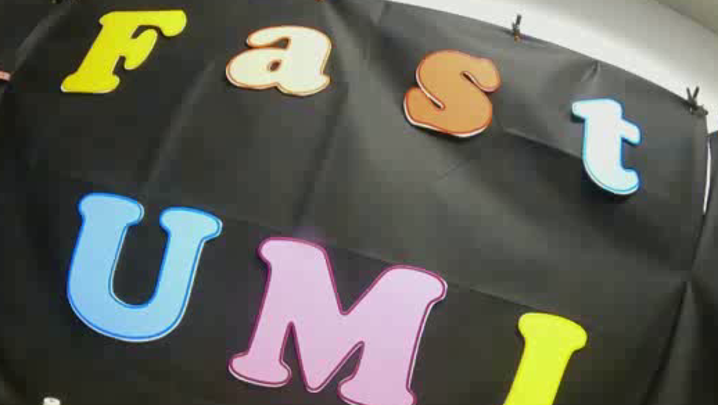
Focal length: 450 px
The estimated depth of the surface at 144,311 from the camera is 77.0 cm.
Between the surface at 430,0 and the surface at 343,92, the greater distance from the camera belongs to the surface at 430,0.
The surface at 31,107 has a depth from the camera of 94.9 cm.
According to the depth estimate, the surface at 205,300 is 78.0 cm from the camera.
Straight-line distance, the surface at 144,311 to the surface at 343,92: 64.0 cm.
